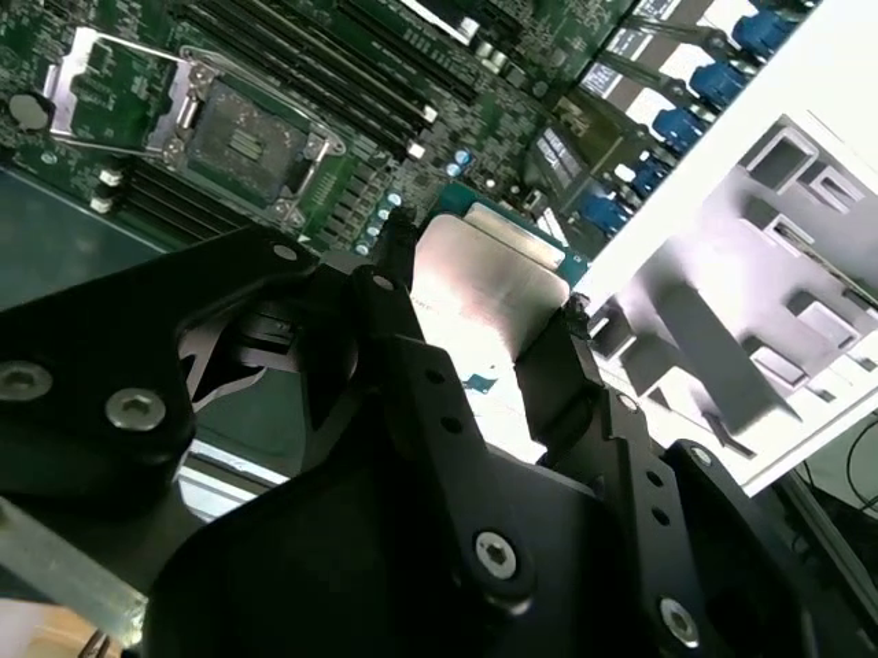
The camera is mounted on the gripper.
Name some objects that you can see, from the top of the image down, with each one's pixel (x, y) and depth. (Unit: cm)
1. black memory slot: [298, 30]; 29.4 cm
2. blue connector: [762, 34]; 19.2 cm
3. black memory slot: [393, 41]; 29.8 cm
4. black memory slot: [290, 45]; 29.8 cm
5. black memory slot: [255, 54]; 30.0 cm
6. blue connector: [718, 82]; 19.9 cm
7. green motherboard: [179, 124]; 31.4 cm
8. blue connector: [679, 129]; 20.7 cm
9. metal CPU socket: [238, 144]; 32.7 cm
10. blue connector: [650, 172]; 22.1 cm
11. black memory slot: [154, 196]; 34.2 cm
12. black memory slot: [195, 203]; 34.6 cm
13. black memory slot: [151, 209]; 34.7 cm
14. blue connector: [605, 213]; 22.3 cm
15. black memory slot: [170, 230]; 35.5 cm

